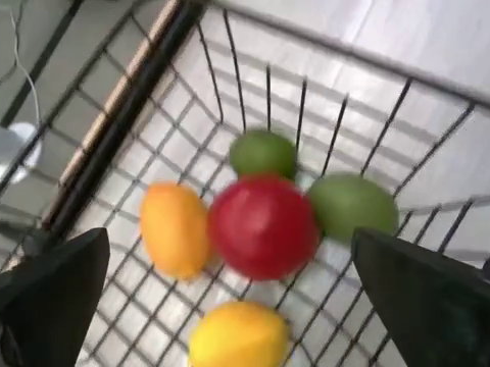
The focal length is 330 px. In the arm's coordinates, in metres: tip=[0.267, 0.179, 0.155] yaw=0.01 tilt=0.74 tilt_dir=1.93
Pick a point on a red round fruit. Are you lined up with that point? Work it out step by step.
Red round fruit: at (263, 226)
Where the gripper would land if lowered vertically: (267, 271)
Gap right in the picture ~ 0.000 m
Gap up in the picture ~ 0.026 m
Picture right, in the arm's axes = (cos(yaw), sin(yaw)) = (cos(0.01), sin(0.01)) = (1.000, 0.010)
Picture up, in the arm's axes = (-sin(yaw), cos(yaw)) = (-0.010, 1.000)
Move = gap right * picture right + gap up * picture up = 0.000 * (1.000, 0.010) + 0.026 * (-0.010, 1.000) = (0.000, 0.026) m
Target = tip + move = (0.267, 0.179) + (0.000, 0.026) = (0.267, 0.205) m
Length of the move = sqrt(0.000**2 + 0.026**2) = 0.026 m
Lined up (within 0.02 m)? 0.026 >= 0.02, so no
